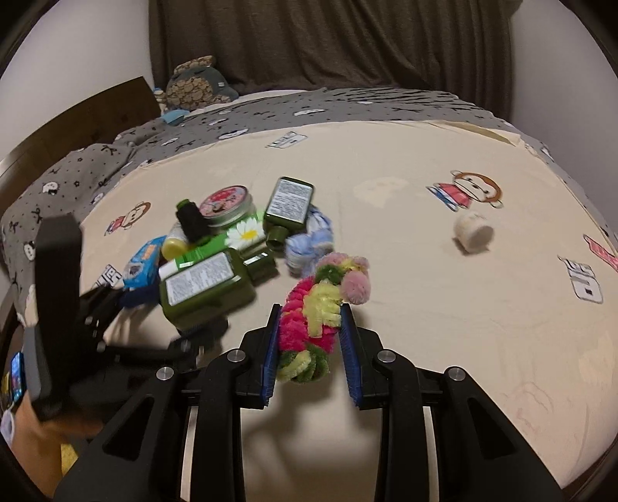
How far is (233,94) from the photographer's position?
4.192 feet

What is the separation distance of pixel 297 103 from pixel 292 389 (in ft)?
2.783

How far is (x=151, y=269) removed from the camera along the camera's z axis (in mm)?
208

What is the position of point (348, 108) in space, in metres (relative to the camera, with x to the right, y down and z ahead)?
(0.116, -0.413, 0.578)

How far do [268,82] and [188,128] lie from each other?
73.1 centimetres

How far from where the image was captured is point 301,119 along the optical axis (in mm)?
542

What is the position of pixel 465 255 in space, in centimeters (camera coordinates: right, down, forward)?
(14.4, 0.1, 18.3)

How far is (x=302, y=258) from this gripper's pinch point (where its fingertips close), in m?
0.069

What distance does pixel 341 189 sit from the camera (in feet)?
0.930

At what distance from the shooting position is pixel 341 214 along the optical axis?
0.249 metres

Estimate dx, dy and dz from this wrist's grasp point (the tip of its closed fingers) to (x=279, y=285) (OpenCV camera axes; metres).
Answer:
(-0.025, -0.010, 0.067)

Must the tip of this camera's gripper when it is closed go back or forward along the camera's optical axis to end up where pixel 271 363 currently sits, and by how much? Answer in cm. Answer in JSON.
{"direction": "back", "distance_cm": 5.0}

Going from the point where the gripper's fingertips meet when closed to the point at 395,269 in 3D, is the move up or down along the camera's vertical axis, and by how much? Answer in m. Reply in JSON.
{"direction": "up", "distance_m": 0.024}

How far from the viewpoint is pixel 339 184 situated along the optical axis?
29.2 cm

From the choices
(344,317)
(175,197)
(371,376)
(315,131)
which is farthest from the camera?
(315,131)

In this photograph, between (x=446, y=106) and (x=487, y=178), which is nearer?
(x=487, y=178)

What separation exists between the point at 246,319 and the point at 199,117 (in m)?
1.305

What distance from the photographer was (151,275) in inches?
8.07

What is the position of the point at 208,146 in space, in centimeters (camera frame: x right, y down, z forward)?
(-25.2, -27.1, 52.3)

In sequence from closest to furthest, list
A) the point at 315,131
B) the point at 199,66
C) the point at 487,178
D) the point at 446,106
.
the point at 487,178 → the point at 315,131 → the point at 446,106 → the point at 199,66

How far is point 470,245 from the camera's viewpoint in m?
0.173

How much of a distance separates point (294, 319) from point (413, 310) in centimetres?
10.0

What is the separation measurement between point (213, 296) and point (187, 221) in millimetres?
103

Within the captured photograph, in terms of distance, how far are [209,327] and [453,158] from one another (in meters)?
0.403

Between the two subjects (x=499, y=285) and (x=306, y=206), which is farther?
(x=306, y=206)

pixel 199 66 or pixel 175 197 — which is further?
pixel 199 66

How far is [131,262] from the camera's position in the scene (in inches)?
8.49
